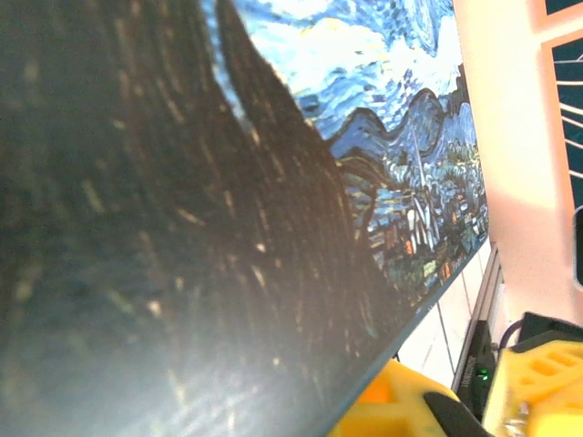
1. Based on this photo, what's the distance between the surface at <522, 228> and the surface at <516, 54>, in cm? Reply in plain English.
The vector from the surface at <522, 228> to the surface at <516, 54> has a length of 26.4 centimetres.
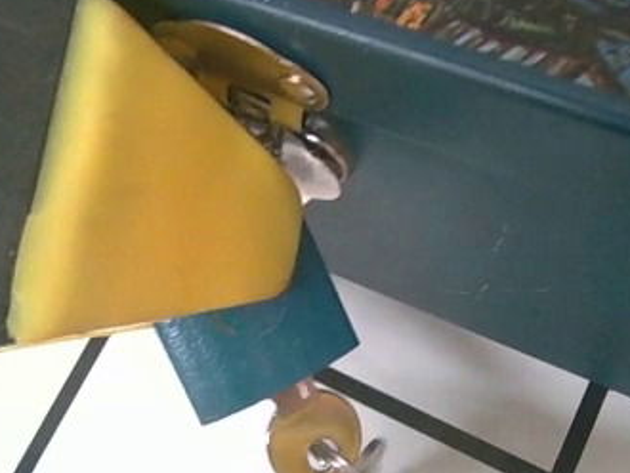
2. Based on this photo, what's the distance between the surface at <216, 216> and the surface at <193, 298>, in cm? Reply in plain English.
The vector from the surface at <216, 216> to the surface at <193, 298> has a length of 1.0 centimetres.
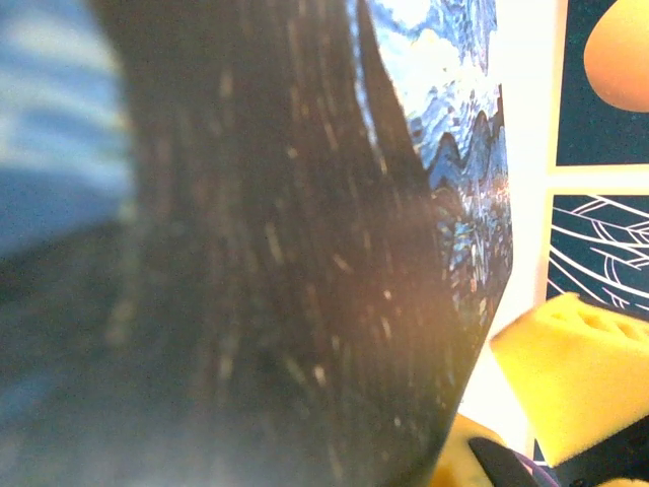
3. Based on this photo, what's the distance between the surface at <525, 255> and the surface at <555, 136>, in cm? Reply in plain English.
The vector from the surface at <525, 255> to the surface at <555, 136> has a length of 18.0 centimetres.
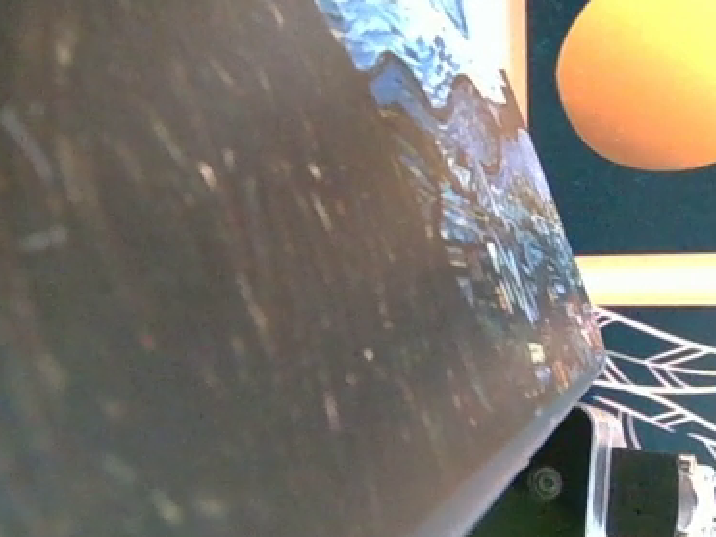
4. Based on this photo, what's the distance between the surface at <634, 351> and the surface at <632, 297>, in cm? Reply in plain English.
The vector from the surface at <634, 351> to the surface at <632, 297> has a length of 4.5 centimetres.
